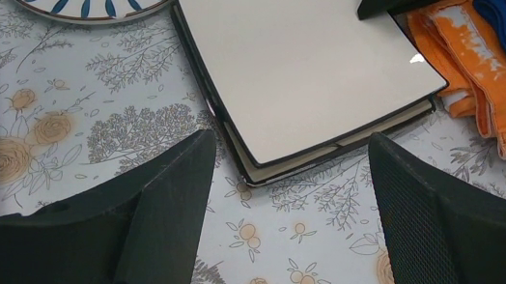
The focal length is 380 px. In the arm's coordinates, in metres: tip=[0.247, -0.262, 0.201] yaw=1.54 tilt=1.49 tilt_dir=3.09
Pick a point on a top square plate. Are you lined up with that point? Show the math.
Top square plate: pixel (291, 42)
Going straight down, the gripper lands at: (238, 245)
Offset right in the picture ~ 0.031 m
Offset up in the picture ~ 0.184 m
Picture right, in the arm's axes = (cos(yaw), sin(yaw)) = (cos(1.54), sin(1.54)) = (0.031, 1.000)
Picture up, in the arm's axes = (-sin(yaw), cos(yaw)) = (-1.000, 0.031)
Move = offset right * picture right + offset up * picture up = 0.031 * (0.031, 1.000) + 0.184 * (-1.000, 0.031) = (-0.183, 0.037) m
Target = tip + move = (0.247, -0.262) + (-0.183, 0.037) = (0.064, -0.225) m
Distance to move = sqrt((-0.183)**2 + 0.037**2) = 0.187 m
Lined up (within 0.02 m)? 0.187 >= 0.02, so no
